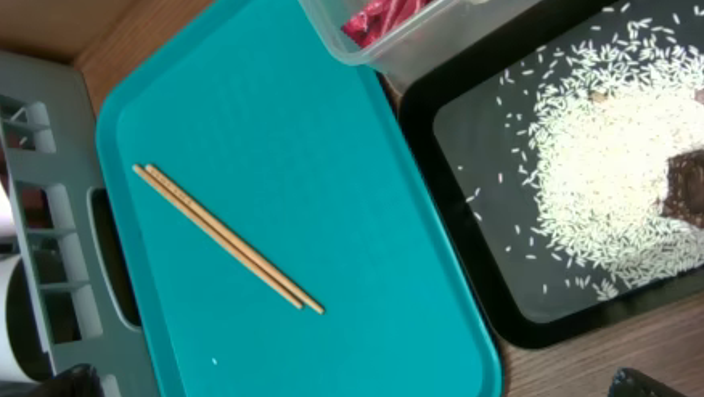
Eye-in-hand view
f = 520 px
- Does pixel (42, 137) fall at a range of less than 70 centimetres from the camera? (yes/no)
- Yes
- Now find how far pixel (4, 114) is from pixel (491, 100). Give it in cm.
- 44.0 centimetres
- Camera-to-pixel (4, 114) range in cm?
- 48.6 centimetres
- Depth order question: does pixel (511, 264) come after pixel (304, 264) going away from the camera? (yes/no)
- No
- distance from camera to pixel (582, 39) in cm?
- 33.6 centimetres
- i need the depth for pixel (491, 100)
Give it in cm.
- 36.2 centimetres
